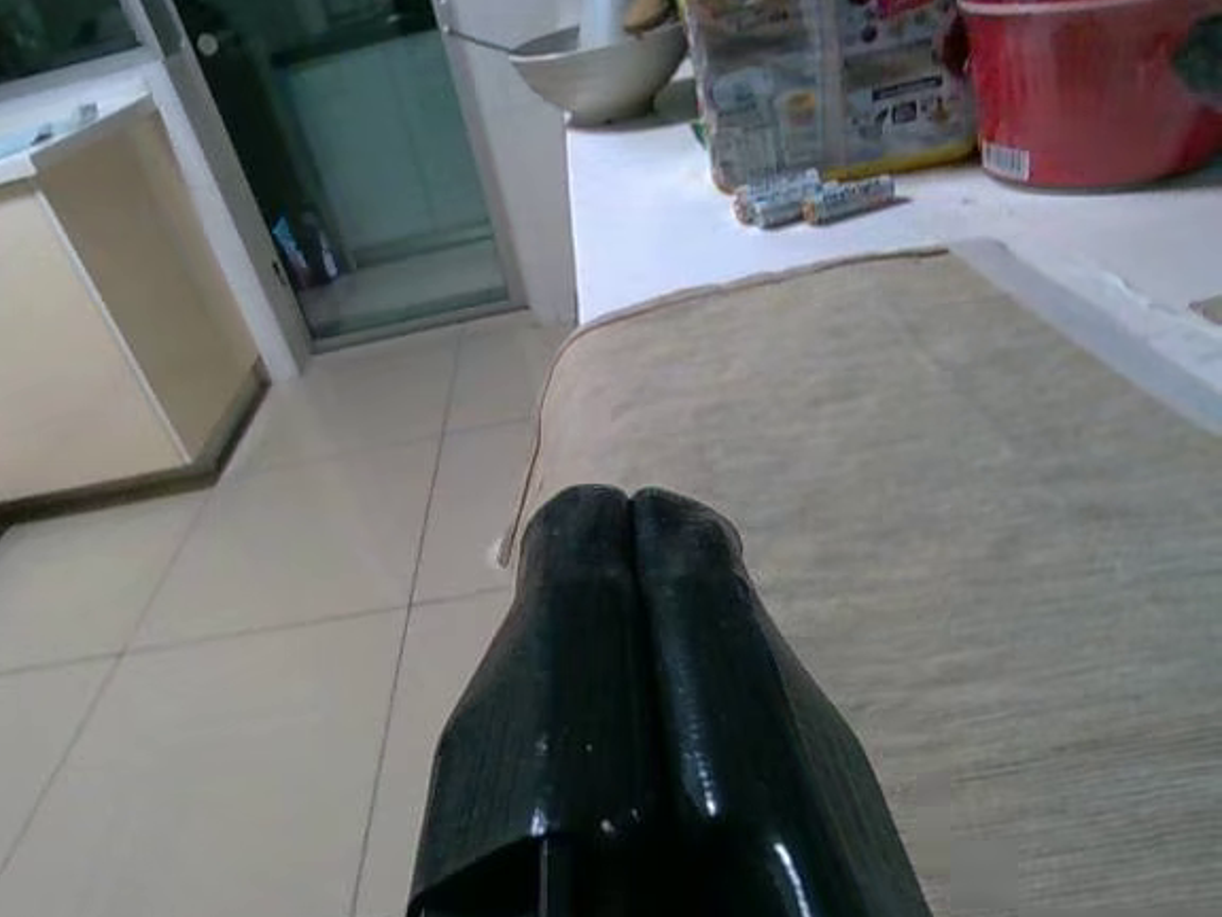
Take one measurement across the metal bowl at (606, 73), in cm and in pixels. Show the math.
Actual span ≈ 12.3 cm
Endpoints: (523, 77), (674, 71)
Span in pixels = sqrt((674 - 523)^2 + (77 - 71)^2) = 151 px
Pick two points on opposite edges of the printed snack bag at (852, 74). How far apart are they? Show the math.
Actual span ≈ 13.3 cm
Endpoints: (696, 74), (953, 74)
Span in pixels = 953 - 696 = 257 px
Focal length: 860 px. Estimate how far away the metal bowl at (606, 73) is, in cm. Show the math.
Distance from the camera = focal length * actual span / span in pixels = 860 * 12.3 / 151 = 70.1 cm
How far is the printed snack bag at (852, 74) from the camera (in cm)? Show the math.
Distance from the camera = focal length * actual span / span in pixels = 860 * 13.3 / 257 = 44.5 cm
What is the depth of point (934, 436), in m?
0.271
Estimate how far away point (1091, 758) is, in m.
0.173
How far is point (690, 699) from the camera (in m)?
0.064
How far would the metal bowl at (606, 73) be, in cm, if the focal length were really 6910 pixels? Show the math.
Distance from the camera = focal length * actual span / span in pixels = 6910 * 12.3 / 151 = 562.9 cm
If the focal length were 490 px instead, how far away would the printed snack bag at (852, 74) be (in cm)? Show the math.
Distance from the camera = focal length * actual span / span in pixels = 490 * 13.3 / 257 = 25.4 cm
